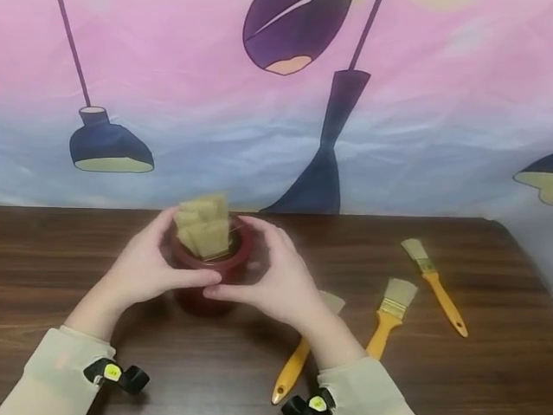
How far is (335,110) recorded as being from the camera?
515 millimetres

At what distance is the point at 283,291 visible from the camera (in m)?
0.465

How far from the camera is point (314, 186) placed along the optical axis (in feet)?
2.085

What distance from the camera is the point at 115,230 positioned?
0.668 m

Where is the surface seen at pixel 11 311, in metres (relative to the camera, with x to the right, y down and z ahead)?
(-0.367, 0.162, 0.512)

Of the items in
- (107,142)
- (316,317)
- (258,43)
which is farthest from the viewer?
(107,142)

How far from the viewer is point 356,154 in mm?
575

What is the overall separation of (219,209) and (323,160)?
182mm

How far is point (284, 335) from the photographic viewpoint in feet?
1.867

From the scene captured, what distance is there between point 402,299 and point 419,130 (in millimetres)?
262

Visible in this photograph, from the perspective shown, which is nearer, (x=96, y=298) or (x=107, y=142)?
(x=96, y=298)

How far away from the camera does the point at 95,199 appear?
649mm

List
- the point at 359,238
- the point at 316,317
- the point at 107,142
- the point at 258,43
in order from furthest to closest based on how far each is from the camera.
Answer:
1. the point at 359,238
2. the point at 107,142
3. the point at 316,317
4. the point at 258,43

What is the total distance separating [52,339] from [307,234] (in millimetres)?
428

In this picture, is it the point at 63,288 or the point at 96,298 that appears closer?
the point at 96,298

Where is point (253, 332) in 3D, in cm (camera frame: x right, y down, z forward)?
(-3.1, 19.1, 56.0)

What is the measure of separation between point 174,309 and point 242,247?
16.2 cm

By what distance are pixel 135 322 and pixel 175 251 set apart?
0.487ft

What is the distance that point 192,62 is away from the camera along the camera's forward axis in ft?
1.344

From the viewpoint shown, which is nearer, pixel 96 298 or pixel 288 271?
pixel 96 298

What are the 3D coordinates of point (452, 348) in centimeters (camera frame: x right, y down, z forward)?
(22.8, 20.8, 59.1)

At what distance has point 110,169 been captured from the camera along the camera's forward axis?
0.552m

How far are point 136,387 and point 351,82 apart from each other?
443 mm
